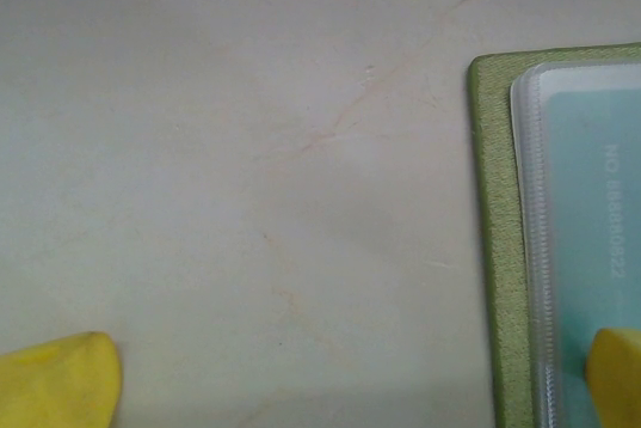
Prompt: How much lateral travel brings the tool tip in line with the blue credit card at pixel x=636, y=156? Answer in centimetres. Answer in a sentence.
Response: The left-right offset of the blue credit card at pixel x=636, y=156 with respect to the end effector is 5.9 cm to the right.

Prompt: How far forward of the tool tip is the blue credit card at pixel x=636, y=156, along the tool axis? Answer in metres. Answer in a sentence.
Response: The along-axis distance from the fingertips to the blue credit card at pixel x=636, y=156 works out to 0.021 m.

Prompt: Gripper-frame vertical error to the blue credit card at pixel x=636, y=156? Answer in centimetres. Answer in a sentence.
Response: For the arm to point straight at the blue credit card at pixel x=636, y=156, its up/down shift in the gripper frame is 3.4 cm up.

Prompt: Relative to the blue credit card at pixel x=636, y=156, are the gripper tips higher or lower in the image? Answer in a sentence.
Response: In the image, the gripper tips appear lower than the blue credit card at pixel x=636, y=156.

